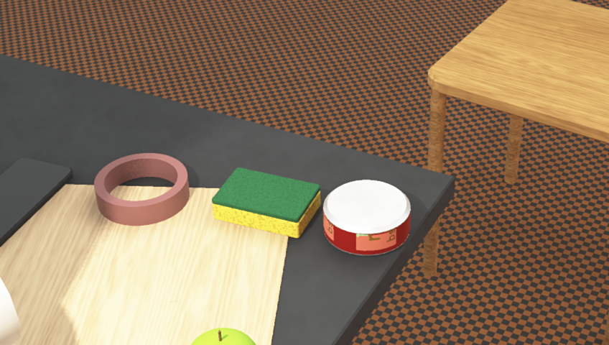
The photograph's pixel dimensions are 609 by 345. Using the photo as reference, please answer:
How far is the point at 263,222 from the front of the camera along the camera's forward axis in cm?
100.9

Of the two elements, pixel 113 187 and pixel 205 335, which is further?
pixel 113 187

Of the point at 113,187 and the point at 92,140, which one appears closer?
the point at 113,187

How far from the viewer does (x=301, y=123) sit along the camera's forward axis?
8.373ft

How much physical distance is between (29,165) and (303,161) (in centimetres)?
29.8

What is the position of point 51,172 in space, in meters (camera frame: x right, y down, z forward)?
(-0.272, 0.000, 1.098)

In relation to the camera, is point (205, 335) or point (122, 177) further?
point (122, 177)

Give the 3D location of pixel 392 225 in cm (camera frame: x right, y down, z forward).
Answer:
(8.3, 5.0, 96.8)

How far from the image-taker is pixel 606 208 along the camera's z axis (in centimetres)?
222.9

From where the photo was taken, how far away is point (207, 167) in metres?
1.114

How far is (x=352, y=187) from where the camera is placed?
1.016m

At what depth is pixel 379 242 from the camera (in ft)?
3.181

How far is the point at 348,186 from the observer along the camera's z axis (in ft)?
3.339

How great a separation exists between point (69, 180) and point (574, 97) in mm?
960

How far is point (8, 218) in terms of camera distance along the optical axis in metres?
1.034

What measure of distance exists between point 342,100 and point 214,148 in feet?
4.965

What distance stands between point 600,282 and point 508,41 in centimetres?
52.4
